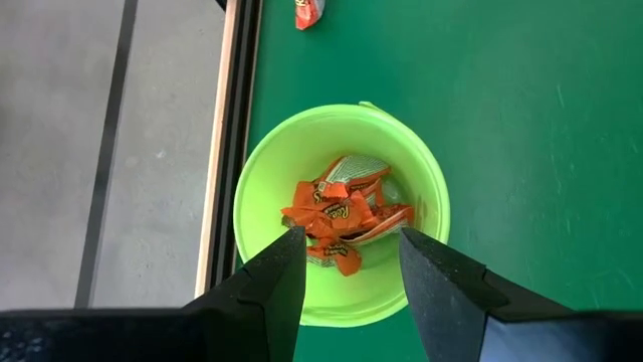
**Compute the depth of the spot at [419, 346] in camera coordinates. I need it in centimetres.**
about 30.3 centimetres

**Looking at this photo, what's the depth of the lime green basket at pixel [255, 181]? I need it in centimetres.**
about 24.7 centimetres

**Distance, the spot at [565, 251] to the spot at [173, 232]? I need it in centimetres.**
about 134.5 centimetres

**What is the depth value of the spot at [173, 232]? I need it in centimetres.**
about 133.1 centimetres

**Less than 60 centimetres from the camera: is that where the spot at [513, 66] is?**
yes

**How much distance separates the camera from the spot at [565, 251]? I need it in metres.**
about 0.284 metres

